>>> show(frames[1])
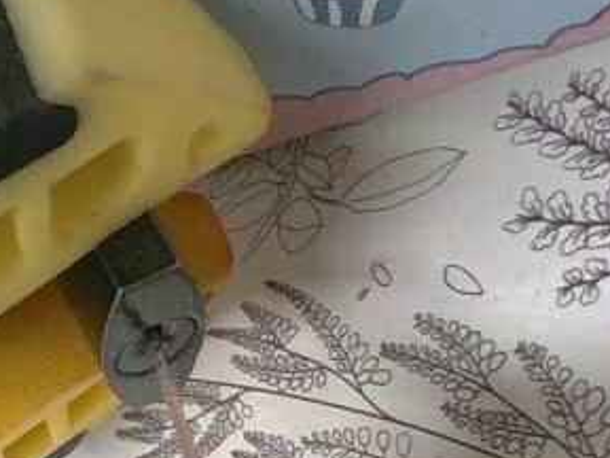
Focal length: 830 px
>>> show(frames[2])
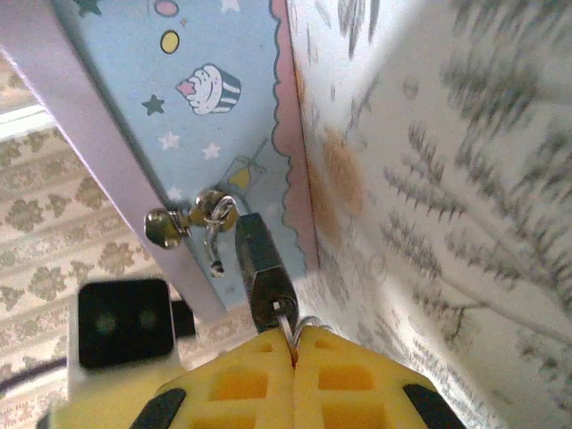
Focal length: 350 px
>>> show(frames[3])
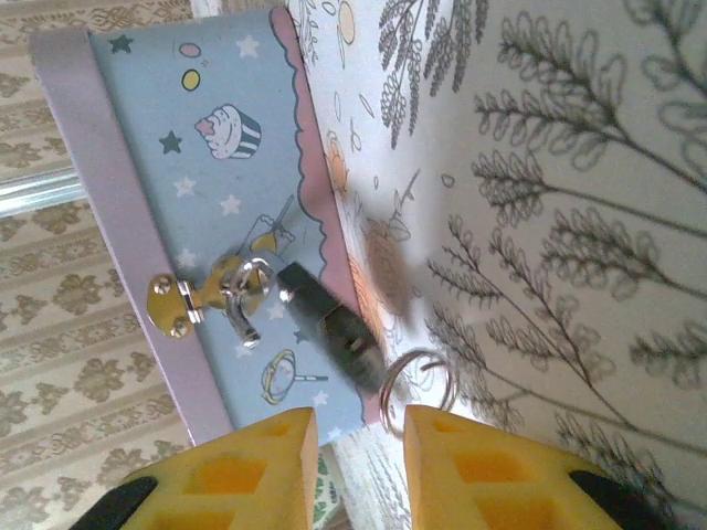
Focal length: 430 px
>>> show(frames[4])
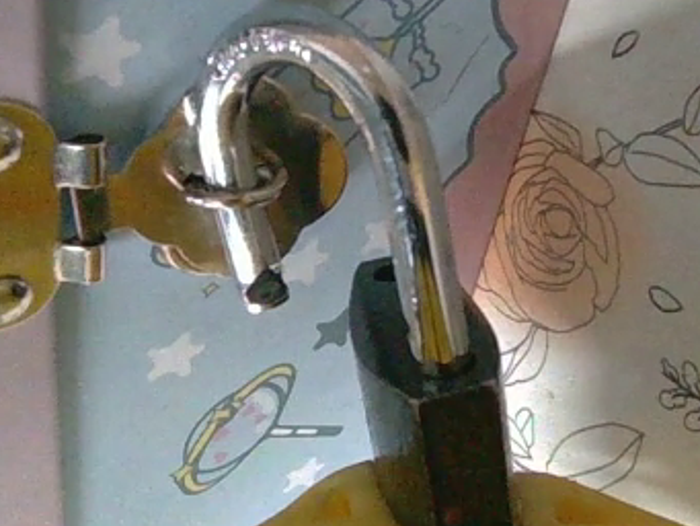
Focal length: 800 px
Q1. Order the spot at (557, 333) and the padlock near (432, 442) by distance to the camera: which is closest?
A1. the padlock near (432, 442)

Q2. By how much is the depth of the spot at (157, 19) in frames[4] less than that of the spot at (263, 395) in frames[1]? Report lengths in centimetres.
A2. 5.5 cm

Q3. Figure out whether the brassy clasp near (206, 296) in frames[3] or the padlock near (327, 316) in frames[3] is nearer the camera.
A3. the padlock

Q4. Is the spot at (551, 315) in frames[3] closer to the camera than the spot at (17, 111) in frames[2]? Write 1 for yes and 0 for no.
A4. 1

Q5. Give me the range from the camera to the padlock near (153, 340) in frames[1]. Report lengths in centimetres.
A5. 9.6 cm

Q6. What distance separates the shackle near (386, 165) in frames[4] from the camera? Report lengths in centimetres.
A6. 6.9 cm

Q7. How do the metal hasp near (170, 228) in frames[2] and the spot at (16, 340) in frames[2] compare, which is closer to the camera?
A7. the metal hasp near (170, 228) in frames[2]

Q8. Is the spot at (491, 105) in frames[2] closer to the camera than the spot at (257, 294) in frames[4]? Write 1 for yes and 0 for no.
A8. 1

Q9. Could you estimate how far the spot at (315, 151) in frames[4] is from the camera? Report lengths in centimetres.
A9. 8.8 cm

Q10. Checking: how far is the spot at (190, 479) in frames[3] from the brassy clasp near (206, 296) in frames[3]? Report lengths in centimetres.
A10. 8.3 cm

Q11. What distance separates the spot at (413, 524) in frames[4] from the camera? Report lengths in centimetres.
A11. 8.1 cm

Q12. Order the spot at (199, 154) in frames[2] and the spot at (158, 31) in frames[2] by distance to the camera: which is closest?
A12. the spot at (158, 31) in frames[2]

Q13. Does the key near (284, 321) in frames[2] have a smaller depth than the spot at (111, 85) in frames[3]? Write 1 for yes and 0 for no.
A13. 1

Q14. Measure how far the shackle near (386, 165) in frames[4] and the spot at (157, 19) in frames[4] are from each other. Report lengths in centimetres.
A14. 2.7 cm

